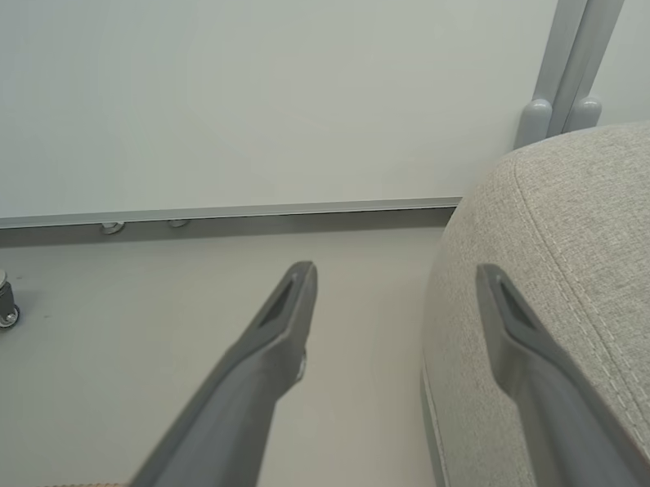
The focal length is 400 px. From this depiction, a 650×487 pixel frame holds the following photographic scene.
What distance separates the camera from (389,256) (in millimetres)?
630

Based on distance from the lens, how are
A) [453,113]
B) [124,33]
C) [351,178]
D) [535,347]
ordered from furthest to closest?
[351,178], [453,113], [124,33], [535,347]

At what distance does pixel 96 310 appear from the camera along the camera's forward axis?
0.61 m

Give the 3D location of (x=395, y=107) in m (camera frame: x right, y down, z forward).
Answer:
(0.090, -0.174, 0.504)

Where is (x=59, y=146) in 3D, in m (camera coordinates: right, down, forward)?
(-0.344, -0.127, 0.563)

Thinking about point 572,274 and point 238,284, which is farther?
point 238,284

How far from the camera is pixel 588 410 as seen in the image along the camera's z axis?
61 millimetres

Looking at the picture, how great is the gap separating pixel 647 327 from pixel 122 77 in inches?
21.75

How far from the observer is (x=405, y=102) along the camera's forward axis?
49.9cm

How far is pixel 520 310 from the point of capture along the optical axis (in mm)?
85

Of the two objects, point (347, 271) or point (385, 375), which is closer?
point (385, 375)

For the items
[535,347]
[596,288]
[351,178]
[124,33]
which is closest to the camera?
[535,347]

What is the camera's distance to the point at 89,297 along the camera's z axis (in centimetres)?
63.5

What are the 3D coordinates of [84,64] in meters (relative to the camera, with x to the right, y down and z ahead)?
(-0.271, -0.204, 0.484)

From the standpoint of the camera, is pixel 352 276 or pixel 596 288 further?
pixel 352 276

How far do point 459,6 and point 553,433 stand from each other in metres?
0.47

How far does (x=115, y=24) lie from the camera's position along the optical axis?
45.1 centimetres

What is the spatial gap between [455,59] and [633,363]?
415mm

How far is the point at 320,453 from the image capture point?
0.44 metres

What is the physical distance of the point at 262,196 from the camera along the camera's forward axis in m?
0.61

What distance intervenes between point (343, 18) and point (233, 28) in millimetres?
121

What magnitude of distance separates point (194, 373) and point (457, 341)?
15.15 inches

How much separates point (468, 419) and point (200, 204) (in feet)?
1.67
